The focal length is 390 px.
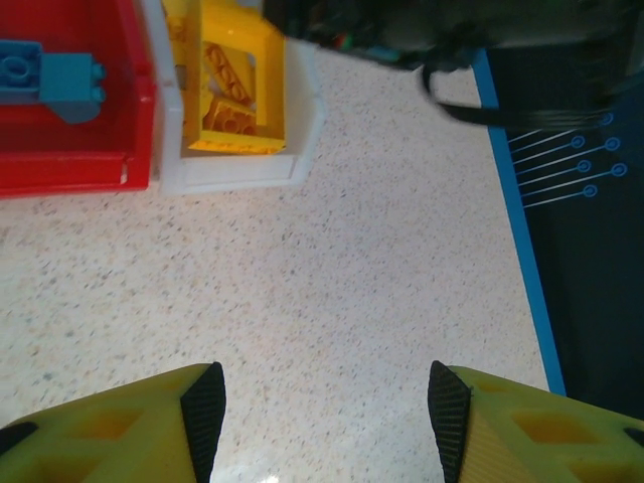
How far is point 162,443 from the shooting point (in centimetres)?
6.1

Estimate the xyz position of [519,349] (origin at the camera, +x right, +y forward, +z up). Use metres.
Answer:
(0.274, 0.538, -0.150)

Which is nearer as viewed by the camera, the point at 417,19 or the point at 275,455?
the point at 417,19

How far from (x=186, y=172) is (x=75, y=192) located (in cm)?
6.7

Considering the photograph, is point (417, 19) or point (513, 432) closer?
point (513, 432)

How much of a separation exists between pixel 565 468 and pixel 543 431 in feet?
0.06

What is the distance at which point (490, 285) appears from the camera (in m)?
0.52

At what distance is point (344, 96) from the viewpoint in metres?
0.43

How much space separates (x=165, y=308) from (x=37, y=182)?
0.373 feet

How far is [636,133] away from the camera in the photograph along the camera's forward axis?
507 millimetres

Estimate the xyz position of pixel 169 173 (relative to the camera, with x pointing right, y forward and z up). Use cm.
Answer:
(-10.1, 25.8, 4.5)

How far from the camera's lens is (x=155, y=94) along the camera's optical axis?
228 millimetres

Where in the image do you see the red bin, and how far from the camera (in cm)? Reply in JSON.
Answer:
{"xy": [70, 166], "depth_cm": 22.6}

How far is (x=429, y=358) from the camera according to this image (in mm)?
431

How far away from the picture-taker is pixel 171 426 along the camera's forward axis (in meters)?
0.06

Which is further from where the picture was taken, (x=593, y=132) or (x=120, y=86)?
(x=593, y=132)

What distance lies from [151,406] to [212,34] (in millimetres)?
294

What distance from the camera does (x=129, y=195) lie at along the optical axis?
0.28 m
